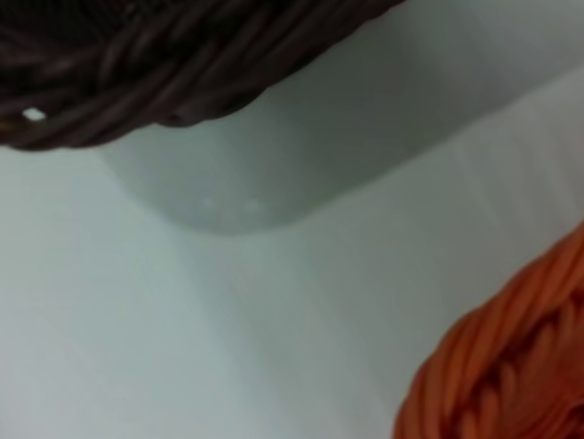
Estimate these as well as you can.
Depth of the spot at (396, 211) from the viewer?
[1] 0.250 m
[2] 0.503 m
1
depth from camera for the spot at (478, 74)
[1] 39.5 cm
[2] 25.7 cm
2
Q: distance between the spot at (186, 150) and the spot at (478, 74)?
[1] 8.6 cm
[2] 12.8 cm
1
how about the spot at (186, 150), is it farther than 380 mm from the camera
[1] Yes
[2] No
2
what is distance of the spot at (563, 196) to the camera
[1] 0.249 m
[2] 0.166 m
1
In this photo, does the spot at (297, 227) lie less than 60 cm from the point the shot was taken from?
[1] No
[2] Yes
2
